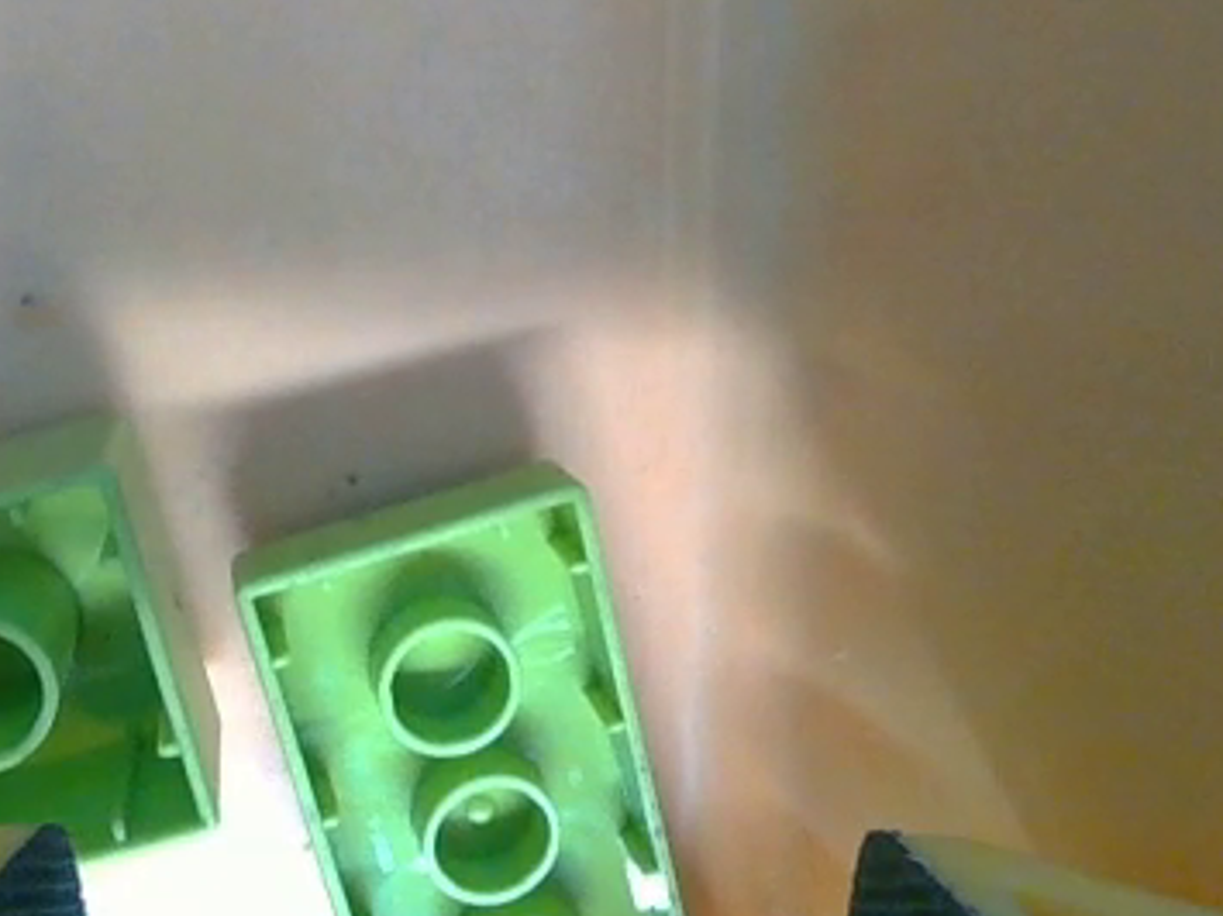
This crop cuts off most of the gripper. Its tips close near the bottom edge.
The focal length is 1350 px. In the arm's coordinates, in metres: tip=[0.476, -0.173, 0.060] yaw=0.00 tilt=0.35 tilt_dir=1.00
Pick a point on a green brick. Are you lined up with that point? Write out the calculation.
Green brick: at (435, 649)
Going straight down, the gripper lands at: (408, 739)
Gap right in the image: about 0.003 m
Gap up in the image: about 0.007 m
Image right, in the arm's axes = (cos(yaw), sin(yaw)) = (cos(0.00), sin(0.00)) = (1.000, 0.000)
Image up, in the arm's axes = (-sin(yaw), cos(yaw)) = (0.000, 1.000)
Move = gap right * image right + gap up * image up = 0.003 * (1.000, 0.000) + 0.007 * (0.000, 1.000) = (0.003, 0.007) m
Goal = tip + move = (0.476, -0.173) + (0.003, 0.007) = (0.479, -0.166) m
Distance to move = sqrt(0.003^2 + 0.007^2) = 0.008 m
Lined up (within 0.02 m)? 0.008 < 0.02, so yes
